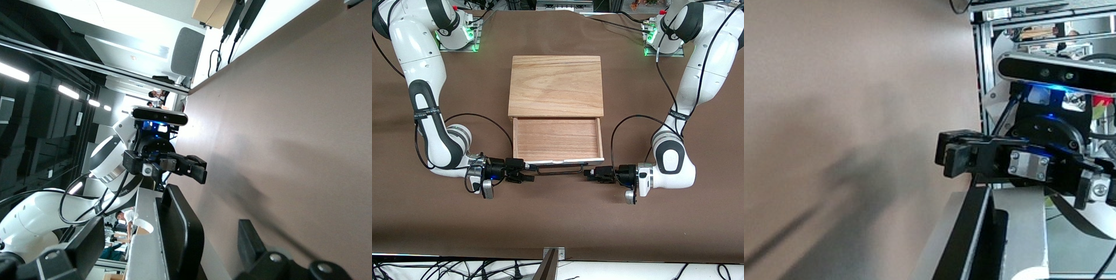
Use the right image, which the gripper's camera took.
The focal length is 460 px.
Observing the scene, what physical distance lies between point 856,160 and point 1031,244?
22.7cm

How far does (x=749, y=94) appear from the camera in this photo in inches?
11.53

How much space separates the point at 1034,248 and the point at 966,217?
0.056m

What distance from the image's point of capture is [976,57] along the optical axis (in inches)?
69.84

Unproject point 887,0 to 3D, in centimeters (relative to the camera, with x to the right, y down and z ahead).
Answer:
(-5.6, -18.3, 59.6)

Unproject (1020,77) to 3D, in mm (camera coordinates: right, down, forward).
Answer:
(82, -58, 424)

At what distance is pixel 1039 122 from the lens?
420mm

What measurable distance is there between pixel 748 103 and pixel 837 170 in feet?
0.471

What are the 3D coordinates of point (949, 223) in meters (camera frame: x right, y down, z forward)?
(0.012, 0.054, 0.292)

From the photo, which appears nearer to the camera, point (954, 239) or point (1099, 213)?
point (954, 239)

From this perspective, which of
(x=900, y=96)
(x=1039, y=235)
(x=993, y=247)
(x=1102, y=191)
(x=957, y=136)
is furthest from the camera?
(x=900, y=96)

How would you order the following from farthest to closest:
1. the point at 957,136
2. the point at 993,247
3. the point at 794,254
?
the point at 957,136 → the point at 794,254 → the point at 993,247

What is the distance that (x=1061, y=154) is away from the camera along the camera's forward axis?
1.307ft

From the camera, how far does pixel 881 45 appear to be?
1.849 ft

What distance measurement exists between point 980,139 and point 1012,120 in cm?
4.9

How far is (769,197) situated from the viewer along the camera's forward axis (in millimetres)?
310

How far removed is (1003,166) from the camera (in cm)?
39.9

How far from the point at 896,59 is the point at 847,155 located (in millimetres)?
221

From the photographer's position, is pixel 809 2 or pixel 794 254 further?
pixel 809 2

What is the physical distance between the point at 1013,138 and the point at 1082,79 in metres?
0.079

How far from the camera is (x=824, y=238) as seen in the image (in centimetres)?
38.7

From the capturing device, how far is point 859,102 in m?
0.483

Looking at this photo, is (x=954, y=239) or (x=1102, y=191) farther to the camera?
(x=1102, y=191)
